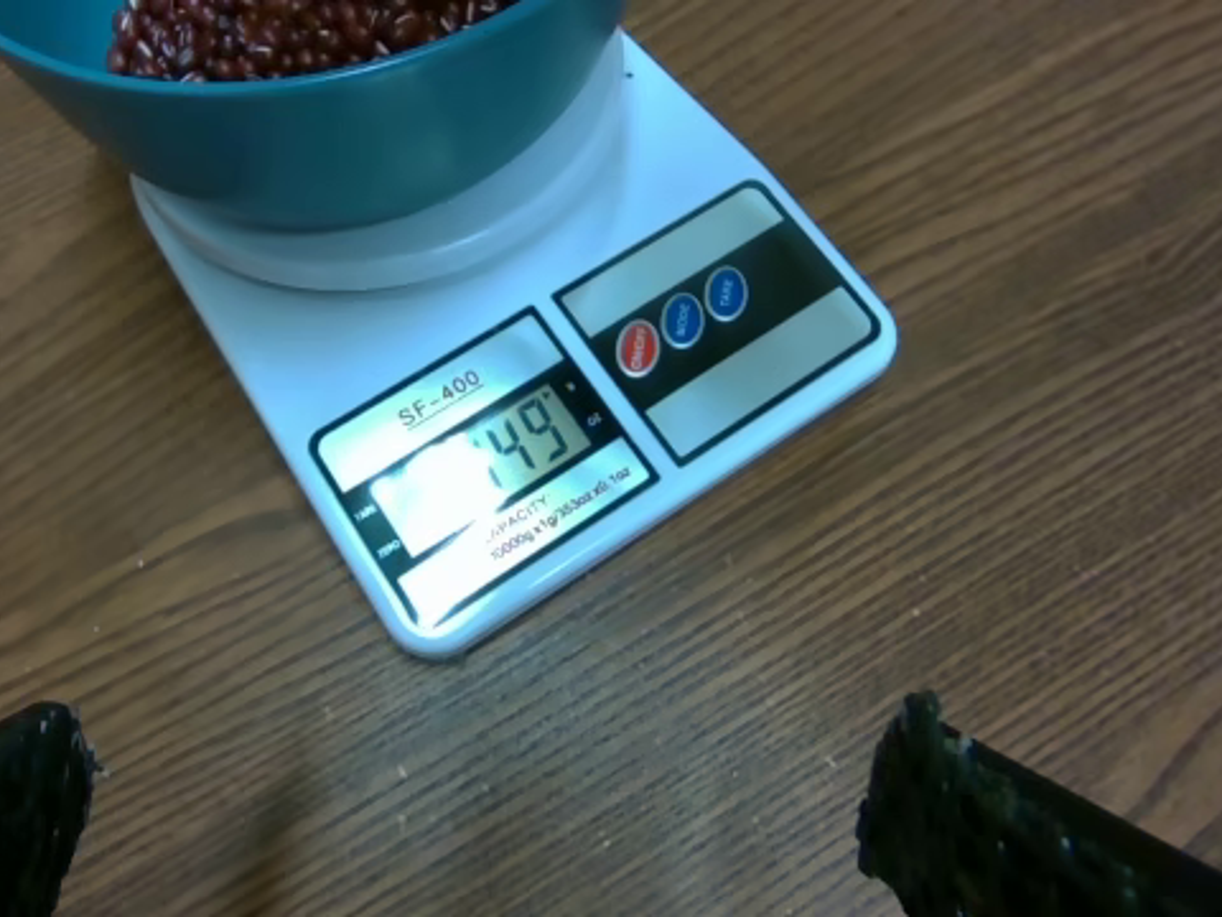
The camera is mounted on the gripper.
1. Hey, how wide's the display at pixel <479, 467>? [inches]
Around 0.8 inches.
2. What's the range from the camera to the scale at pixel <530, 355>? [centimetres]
Around 21.1 centimetres.
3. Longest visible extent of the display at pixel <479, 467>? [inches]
Around 2.0 inches.
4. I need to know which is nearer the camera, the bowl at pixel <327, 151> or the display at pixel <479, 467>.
The bowl.
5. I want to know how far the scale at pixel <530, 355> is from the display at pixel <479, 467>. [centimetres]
Around 3.2 centimetres.
